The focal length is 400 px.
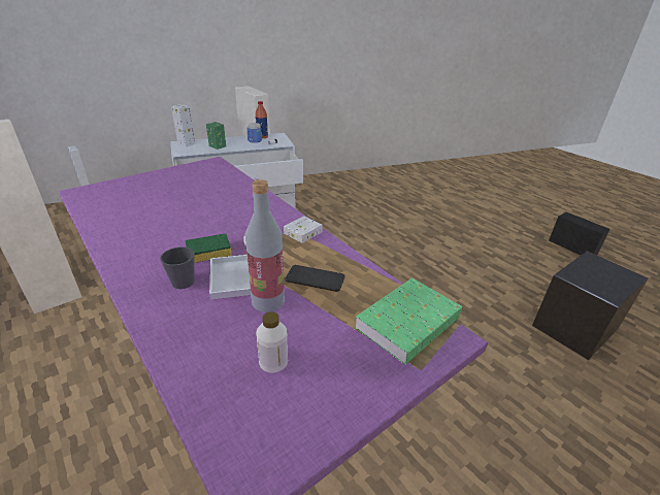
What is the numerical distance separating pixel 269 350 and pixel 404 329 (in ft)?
0.929

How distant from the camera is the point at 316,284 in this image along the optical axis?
0.987 meters

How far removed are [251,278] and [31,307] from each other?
1.927 metres

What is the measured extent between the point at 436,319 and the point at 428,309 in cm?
3.1

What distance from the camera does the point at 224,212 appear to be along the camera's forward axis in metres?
1.286

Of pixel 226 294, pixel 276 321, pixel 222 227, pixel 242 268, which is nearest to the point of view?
pixel 276 321

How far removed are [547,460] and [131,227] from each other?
1756 mm

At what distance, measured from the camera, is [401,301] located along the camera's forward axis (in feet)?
2.969

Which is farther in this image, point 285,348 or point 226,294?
point 226,294

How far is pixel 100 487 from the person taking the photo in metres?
1.457

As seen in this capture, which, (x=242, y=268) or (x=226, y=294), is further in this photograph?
(x=242, y=268)

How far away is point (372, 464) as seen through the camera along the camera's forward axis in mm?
1557

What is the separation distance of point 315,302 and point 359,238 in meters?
2.002

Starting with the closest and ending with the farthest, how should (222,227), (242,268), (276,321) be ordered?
(276,321)
(242,268)
(222,227)

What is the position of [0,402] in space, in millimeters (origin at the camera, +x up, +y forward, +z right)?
(-668, 1727, -1417)

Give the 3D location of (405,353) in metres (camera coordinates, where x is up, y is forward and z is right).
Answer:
(-0.207, 0.786, 0.148)

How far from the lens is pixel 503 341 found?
83.35 inches

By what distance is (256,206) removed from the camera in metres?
0.790

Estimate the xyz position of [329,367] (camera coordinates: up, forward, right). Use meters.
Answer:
(-0.235, 0.786, -0.001)

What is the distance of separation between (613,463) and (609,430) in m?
0.158

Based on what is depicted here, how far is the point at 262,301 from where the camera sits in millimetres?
894

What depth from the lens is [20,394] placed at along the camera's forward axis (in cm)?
176.3

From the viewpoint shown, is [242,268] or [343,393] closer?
[343,393]
